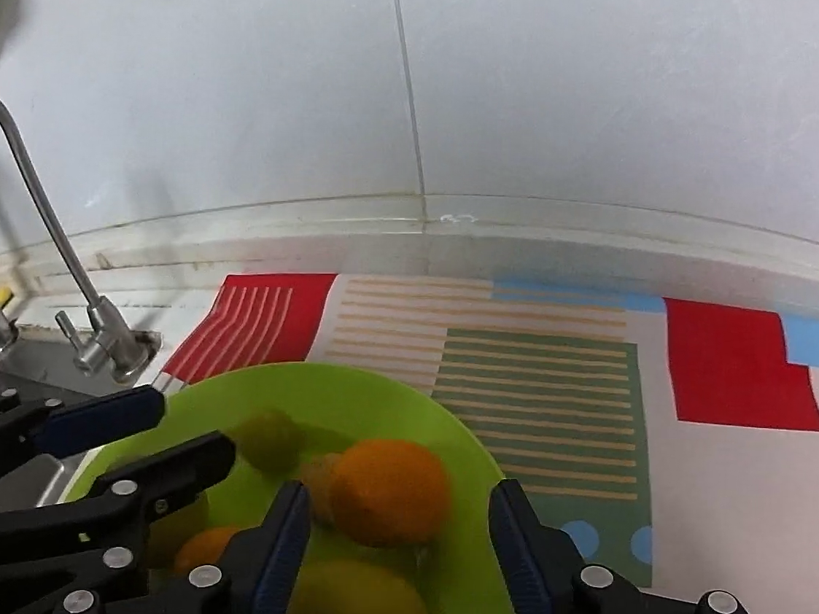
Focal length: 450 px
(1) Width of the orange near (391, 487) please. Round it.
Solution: ~4 cm
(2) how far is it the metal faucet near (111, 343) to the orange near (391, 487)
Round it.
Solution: ~25 cm
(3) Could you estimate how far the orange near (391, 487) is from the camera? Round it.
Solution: ~14 cm
